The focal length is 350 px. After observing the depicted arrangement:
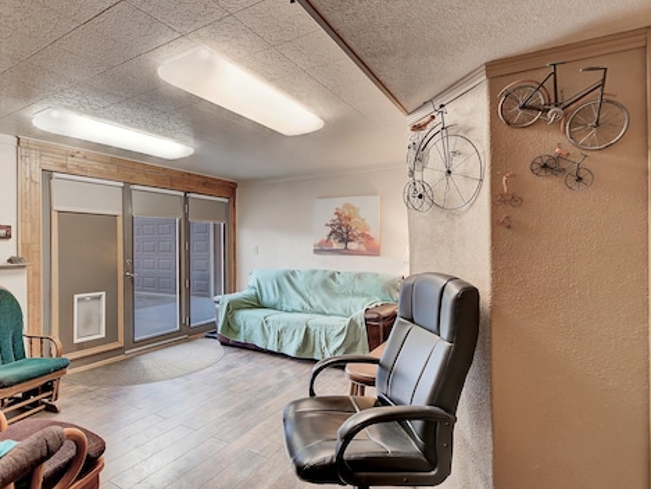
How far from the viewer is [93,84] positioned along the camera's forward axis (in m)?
2.01

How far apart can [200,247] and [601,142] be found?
500 centimetres

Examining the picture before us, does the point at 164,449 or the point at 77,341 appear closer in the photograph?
the point at 164,449

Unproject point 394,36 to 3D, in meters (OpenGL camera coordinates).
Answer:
(0.26, 0.79, -1.36)

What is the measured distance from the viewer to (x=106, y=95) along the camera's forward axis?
85.7 inches

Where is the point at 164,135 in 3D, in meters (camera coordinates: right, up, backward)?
(-1.49, 1.00, -3.05)

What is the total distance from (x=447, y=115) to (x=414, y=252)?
2.60 feet

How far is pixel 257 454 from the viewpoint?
2.20 m

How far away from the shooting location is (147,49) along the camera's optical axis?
1.68 m

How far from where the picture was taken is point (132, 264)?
13.3 ft

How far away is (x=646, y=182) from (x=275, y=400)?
9.13 feet

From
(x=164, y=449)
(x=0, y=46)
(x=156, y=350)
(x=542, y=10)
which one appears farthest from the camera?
(x=156, y=350)

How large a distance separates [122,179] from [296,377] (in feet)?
9.89

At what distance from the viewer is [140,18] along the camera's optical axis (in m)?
1.45

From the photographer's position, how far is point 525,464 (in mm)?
1448

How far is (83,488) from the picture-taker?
1399mm

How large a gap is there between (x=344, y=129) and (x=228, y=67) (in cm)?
134

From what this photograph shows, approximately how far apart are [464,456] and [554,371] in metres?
0.60

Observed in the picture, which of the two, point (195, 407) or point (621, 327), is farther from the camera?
point (195, 407)

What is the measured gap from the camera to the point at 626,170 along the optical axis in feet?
4.52

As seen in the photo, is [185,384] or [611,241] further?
[185,384]

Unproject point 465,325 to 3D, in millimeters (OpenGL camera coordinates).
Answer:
(530, -314, -1392)

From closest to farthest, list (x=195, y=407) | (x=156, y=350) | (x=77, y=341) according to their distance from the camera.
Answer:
(x=195, y=407) < (x=77, y=341) < (x=156, y=350)
